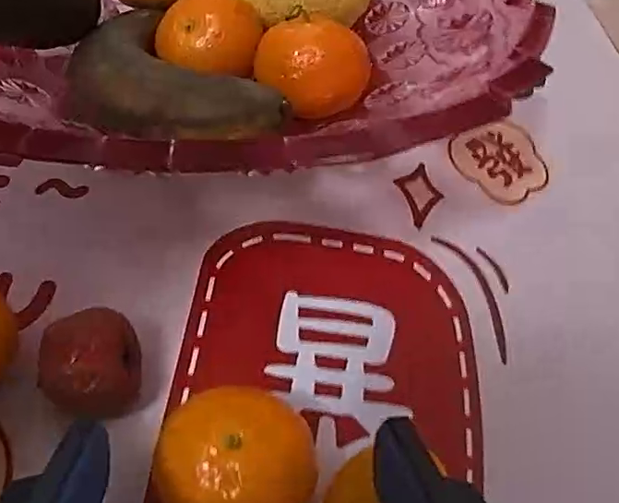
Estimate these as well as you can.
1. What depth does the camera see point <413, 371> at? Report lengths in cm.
17.3 centimetres
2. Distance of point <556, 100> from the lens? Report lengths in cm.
28.2 centimetres
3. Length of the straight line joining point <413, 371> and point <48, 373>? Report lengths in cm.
10.9 centimetres
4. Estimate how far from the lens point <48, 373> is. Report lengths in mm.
135 millimetres
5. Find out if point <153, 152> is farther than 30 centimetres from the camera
nope
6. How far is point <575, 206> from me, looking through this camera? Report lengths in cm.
23.2 centimetres
